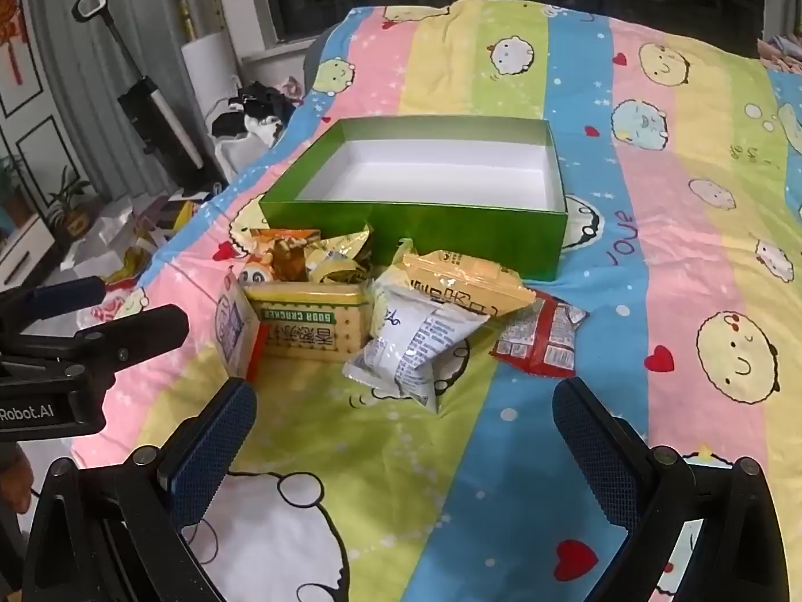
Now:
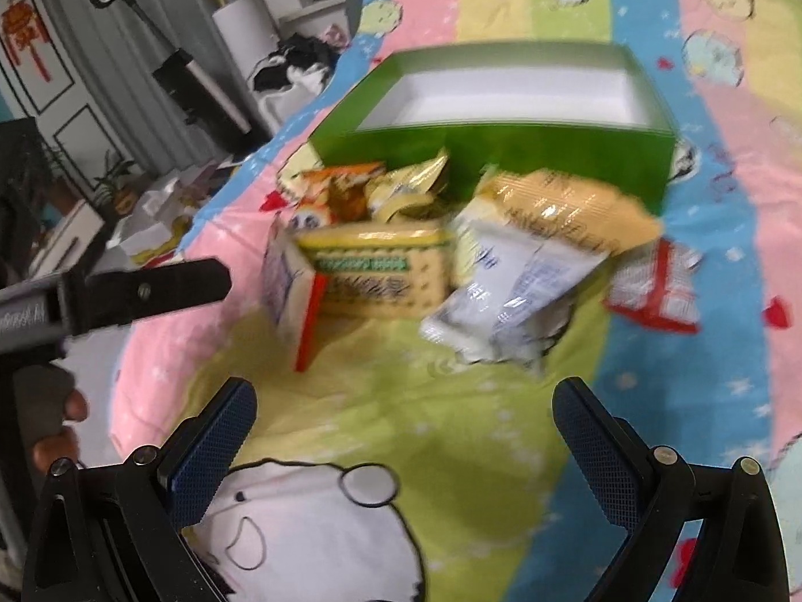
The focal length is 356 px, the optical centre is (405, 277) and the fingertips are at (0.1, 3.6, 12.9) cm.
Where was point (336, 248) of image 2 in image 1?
[277, 302]
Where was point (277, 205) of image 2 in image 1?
[229, 255]
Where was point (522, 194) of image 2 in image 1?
[423, 269]
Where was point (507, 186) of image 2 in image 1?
[412, 261]
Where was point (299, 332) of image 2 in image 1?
[245, 369]
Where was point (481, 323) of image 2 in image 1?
[387, 367]
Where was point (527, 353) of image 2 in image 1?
[422, 391]
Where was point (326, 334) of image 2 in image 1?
[267, 371]
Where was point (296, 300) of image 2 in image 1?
[243, 342]
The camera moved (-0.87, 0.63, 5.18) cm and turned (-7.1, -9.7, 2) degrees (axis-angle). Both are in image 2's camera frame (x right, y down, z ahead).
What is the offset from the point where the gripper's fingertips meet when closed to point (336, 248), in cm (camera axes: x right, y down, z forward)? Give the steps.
Same point in image 1: (277, 302)
Lens distortion: too large to triangulate
Depth by eye ~ 20.9 cm
Right of the camera = (x - centre x) * depth / focal length = (336 - 405) * 20.9 / 356 = -4.1 cm
Down from the camera = (y - centre y) * depth / focal length = (248 - 277) * 20.9 / 356 = -1.7 cm
From the fingertips = (right, down, depth) - fingertips = (-4.1, -1.7, 20.9) - (0.1, 3.6, 12.9) = (-4.2, -5.3, 8.0) cm
Between the fingers? no
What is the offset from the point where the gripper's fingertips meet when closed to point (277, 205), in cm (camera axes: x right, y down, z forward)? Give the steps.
Same point in image 1: (229, 255)
Lens distortion: too large to triangulate
Depth by eye ~ 31.0 cm
Right of the camera ~ -11.8 cm
Down from the camera ~ -6.7 cm
From the fingertips = (right, down, depth) - fingertips = (-11.8, -6.7, 31.0) - (0.1, 3.6, 12.9) = (-11.9, -10.3, 18.1) cm
Between the fingers? no
